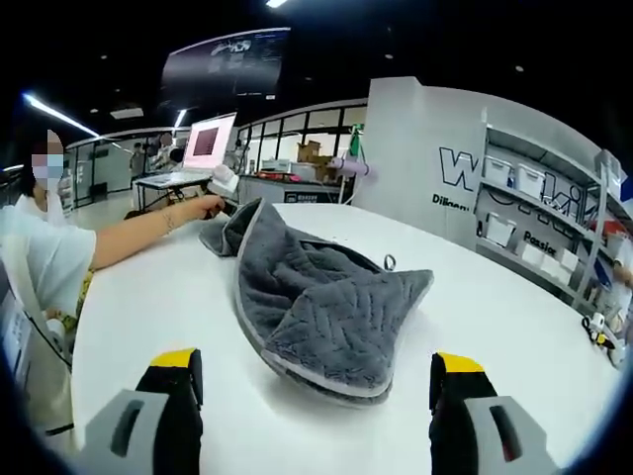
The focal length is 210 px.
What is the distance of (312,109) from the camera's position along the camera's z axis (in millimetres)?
3817

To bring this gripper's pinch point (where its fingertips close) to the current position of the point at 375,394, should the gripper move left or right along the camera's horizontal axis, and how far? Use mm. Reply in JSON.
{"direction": "right", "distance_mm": 33}

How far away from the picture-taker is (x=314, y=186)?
97.61 inches

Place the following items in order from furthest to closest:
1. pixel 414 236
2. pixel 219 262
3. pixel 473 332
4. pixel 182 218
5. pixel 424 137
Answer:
1. pixel 424 137
2. pixel 414 236
3. pixel 182 218
4. pixel 219 262
5. pixel 473 332

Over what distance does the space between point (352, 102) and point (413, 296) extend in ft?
13.56

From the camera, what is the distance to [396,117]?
2.22m

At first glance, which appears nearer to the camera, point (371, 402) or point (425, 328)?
point (371, 402)

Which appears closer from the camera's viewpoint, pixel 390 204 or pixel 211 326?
pixel 211 326

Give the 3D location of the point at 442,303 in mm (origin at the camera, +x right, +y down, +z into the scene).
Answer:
(231, 90, 328)

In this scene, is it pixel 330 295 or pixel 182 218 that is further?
pixel 182 218

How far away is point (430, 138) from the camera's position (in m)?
2.03

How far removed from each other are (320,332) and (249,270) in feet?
0.48

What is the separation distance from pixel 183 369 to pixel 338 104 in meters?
4.49

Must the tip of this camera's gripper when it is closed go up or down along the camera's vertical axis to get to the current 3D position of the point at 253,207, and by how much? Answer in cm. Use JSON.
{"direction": "up", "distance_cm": 13.9}

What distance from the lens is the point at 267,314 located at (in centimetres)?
23.6

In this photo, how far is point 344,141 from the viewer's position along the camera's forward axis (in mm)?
3504

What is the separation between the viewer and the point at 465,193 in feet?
6.38

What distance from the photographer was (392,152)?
2416 millimetres

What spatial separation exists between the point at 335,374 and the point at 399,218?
2.72 m

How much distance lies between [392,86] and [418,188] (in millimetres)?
1560

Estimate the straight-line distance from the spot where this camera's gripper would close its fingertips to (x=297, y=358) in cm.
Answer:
3.9

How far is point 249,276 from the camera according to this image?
10.56 inches

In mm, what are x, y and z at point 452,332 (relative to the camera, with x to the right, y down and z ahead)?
(206, 118, 254)

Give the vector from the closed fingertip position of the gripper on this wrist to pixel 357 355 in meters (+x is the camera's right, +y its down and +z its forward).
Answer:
(0.021, 0.025, 0.023)

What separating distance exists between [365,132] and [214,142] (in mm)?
2569

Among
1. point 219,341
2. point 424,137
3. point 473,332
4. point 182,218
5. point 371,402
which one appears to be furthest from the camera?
point 424,137

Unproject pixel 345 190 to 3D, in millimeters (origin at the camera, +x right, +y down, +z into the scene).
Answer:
(389, -878, 2744)
